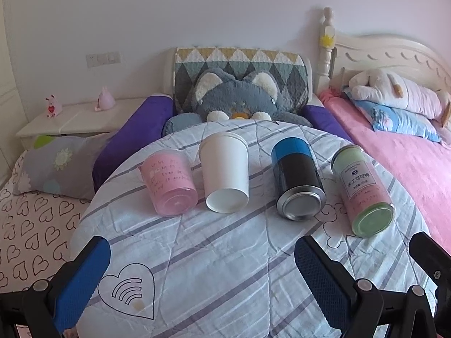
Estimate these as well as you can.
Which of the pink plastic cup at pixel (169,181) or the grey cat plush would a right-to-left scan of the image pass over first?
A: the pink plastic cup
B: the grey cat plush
B
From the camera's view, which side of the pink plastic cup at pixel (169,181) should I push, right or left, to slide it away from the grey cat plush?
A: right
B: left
A
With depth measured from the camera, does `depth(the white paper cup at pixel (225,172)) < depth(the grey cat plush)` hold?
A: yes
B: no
A
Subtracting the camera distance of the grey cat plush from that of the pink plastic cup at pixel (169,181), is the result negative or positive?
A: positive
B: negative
B
